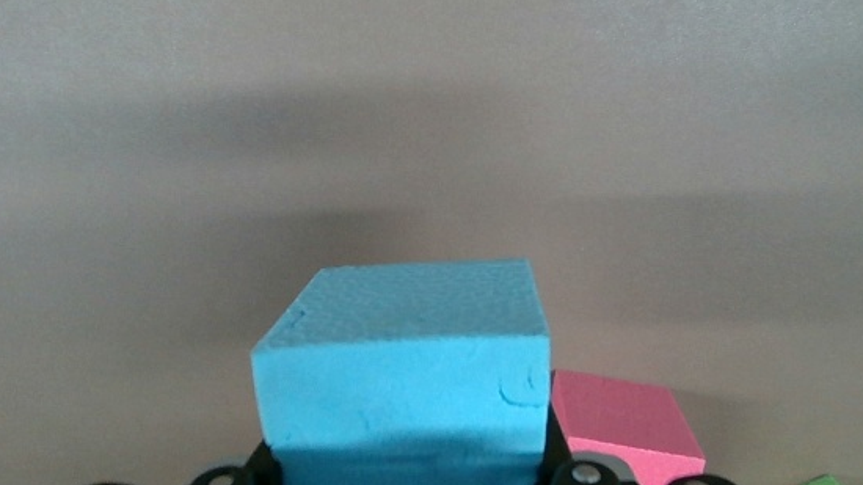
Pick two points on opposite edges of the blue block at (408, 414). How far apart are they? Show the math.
Real size ≈ 5.4 cm
Edge pixels: (261, 414), (545, 414)
Size in the image = 545 - 261 = 284 px
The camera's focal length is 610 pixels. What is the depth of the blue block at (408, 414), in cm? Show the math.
Depth = focal length × real size / size in the image = 610 × 5.4 / 284 = 11.6 cm
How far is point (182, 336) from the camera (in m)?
0.324
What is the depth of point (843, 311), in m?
0.299
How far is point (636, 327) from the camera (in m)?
0.308
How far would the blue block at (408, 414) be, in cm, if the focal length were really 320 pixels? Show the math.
Depth = focal length × real size / size in the image = 320 × 5.4 / 284 = 6.1 cm
